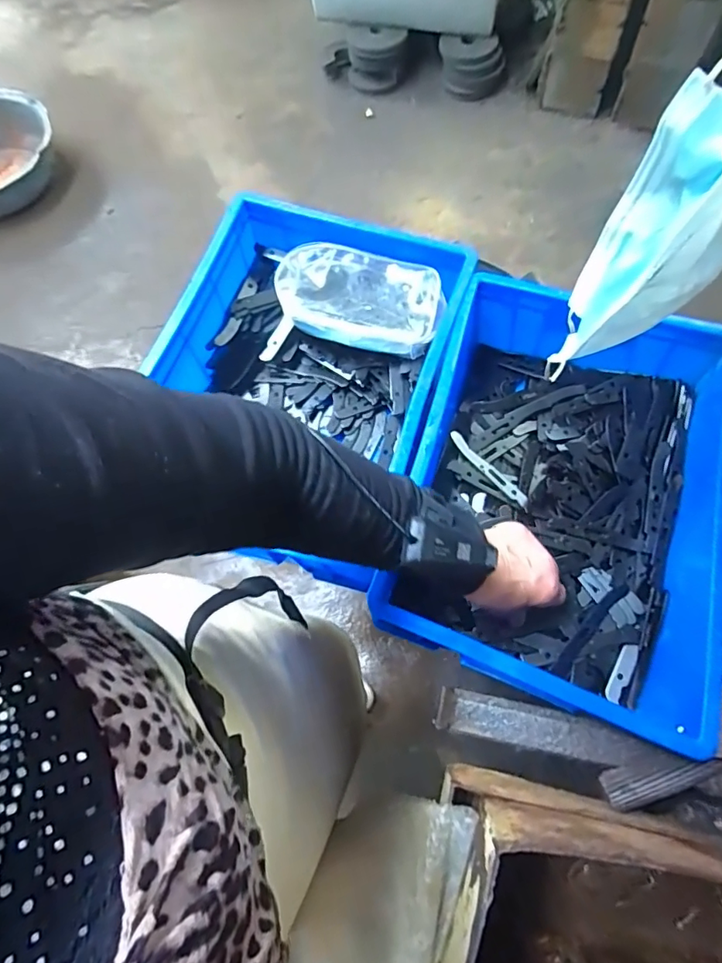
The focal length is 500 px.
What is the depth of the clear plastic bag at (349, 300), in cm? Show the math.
Opposite edges: (274, 275), (440, 316)
True size ≈ 20.8 cm
Apparent size = sqrt((440 - 274)^2 + (316 - 275)^2) = 171 px
Depth = focal length * true size / apparent size = 500 * 20.8 / 171 = 60.8 cm
